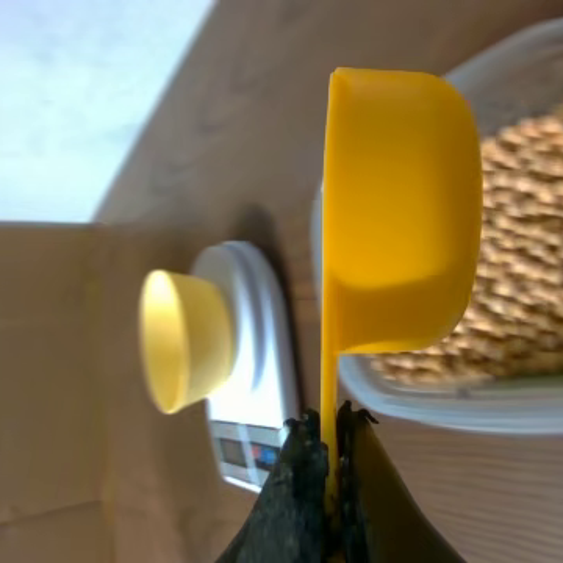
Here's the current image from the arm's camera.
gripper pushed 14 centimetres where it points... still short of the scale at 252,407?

Yes

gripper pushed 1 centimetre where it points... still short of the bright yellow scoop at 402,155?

Yes

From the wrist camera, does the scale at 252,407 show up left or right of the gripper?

Left, that's it.

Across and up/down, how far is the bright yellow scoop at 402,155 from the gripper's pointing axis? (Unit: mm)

It's 16 millimetres to the right and 53 millimetres up in the gripper's frame.

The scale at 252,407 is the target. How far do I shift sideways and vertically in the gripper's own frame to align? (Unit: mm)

Aligning the claw with the scale at 252,407 in the tool frame takes 55 millimetres to the left and 201 millimetres down.

